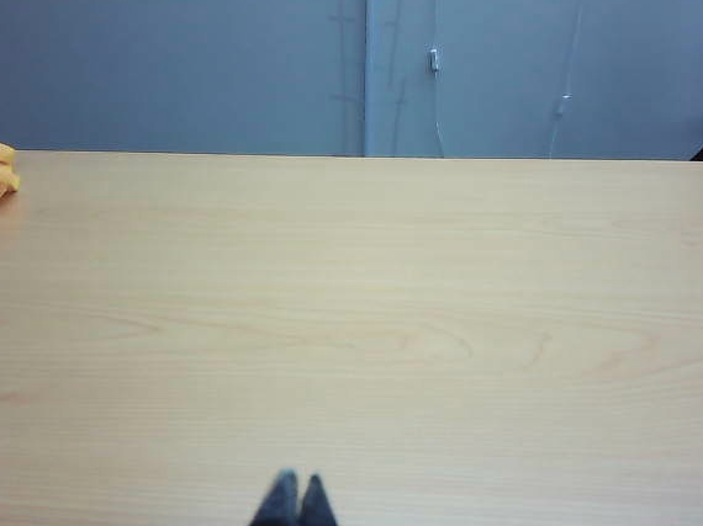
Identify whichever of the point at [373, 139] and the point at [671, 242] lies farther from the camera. The point at [373, 139]
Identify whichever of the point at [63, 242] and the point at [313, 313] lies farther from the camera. The point at [63, 242]
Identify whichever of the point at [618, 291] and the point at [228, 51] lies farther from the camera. The point at [228, 51]
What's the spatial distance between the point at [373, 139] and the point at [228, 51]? 0.590 m
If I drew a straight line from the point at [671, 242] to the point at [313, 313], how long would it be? 0.342 m
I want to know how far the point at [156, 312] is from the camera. 0.417 m
